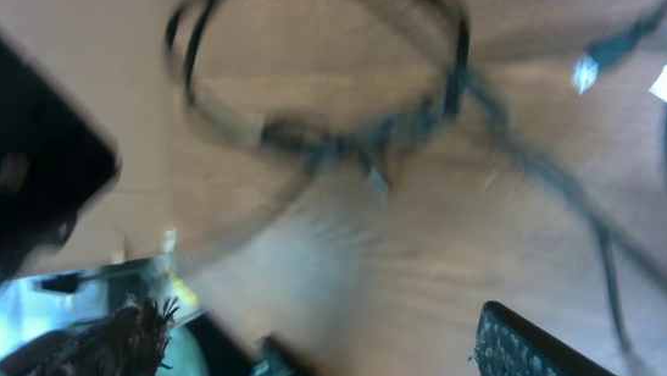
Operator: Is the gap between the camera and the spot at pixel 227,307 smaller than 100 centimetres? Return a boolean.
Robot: true
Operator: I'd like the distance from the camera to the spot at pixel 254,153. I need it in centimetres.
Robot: 57.5 centimetres
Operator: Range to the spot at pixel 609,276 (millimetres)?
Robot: 256 millimetres
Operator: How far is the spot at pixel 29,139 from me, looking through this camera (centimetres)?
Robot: 12.8 centimetres
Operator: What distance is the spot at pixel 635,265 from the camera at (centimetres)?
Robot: 24.5 centimetres
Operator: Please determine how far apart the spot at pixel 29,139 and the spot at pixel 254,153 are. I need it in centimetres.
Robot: 44.9 centimetres
